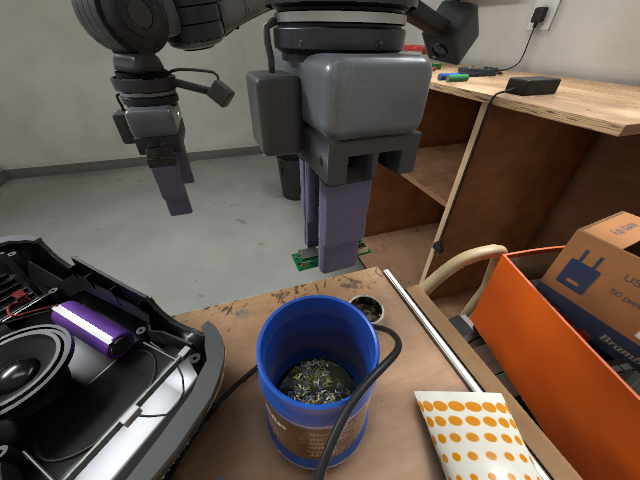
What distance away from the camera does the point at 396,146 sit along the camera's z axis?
12.5cm

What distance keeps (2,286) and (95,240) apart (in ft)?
4.861

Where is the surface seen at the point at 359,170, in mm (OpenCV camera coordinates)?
(22, -39, 149)

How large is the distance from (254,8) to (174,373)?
46.5 cm

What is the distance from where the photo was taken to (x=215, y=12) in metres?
0.329

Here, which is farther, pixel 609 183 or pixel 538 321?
pixel 609 183

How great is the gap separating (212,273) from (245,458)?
114.9 cm

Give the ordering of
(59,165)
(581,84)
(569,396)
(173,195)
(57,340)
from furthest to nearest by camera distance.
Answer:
(59,165) > (581,84) > (173,195) > (569,396) > (57,340)

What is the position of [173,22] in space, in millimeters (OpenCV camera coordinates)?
(-166, -246, 303)

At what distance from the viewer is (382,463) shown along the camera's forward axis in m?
0.143

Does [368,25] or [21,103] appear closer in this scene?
[368,25]

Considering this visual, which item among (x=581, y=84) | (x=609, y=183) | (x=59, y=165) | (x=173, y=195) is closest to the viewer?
(x=173, y=195)

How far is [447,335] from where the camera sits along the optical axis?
0.702 feet

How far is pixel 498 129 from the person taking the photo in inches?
26.06

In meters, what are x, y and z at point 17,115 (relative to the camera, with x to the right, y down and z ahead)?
(-1.977, -0.814, 1.745)

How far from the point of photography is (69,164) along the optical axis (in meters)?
1.983

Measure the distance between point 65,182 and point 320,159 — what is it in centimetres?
256.1

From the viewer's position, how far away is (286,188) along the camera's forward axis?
1694 millimetres

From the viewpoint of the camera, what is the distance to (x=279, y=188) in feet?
6.127

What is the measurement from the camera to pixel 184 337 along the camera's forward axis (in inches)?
6.90

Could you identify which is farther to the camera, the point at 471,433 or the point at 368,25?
the point at 471,433

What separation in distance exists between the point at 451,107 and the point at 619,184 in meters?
0.609

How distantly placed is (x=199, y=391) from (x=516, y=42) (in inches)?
55.86
